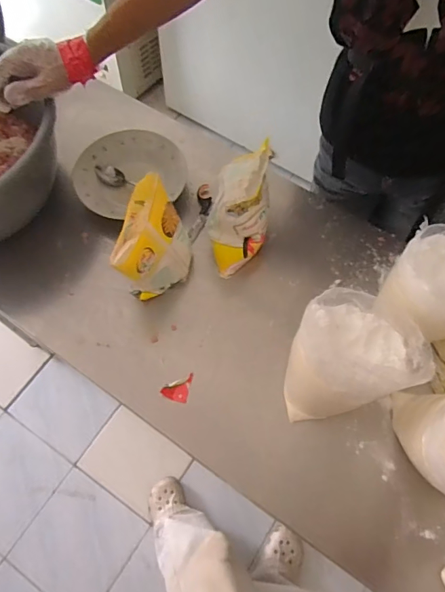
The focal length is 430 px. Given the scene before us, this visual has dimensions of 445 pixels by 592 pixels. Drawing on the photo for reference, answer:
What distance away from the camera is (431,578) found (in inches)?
21.22

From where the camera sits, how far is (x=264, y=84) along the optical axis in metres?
1.622

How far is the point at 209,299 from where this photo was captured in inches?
27.84

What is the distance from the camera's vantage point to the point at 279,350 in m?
0.659

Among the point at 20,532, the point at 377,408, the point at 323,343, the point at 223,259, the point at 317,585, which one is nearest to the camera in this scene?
the point at 323,343

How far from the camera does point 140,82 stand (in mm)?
1889

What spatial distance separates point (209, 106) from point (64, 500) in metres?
1.568

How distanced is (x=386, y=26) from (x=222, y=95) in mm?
1266

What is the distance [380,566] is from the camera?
0.551 metres

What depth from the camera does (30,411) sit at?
142.8cm

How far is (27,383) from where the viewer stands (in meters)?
1.447

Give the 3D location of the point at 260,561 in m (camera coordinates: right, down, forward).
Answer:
(0.106, 0.752, 1.211)

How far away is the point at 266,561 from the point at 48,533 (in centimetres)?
64.7

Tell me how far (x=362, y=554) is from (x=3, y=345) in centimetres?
129.3

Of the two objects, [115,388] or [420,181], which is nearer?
[115,388]

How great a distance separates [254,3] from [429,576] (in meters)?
1.607

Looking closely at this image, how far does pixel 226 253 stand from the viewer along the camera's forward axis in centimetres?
71.4

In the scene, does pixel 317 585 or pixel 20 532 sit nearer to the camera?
pixel 317 585

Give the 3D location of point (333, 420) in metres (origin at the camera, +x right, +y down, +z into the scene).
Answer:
(0.160, 0.180, 0.617)

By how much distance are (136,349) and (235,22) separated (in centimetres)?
134.4

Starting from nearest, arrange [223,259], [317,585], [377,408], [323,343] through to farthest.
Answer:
[323,343] < [377,408] < [223,259] < [317,585]

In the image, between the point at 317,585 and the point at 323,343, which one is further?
the point at 317,585

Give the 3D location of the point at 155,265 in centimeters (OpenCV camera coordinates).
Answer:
(-9.7, -4.5, 62.5)
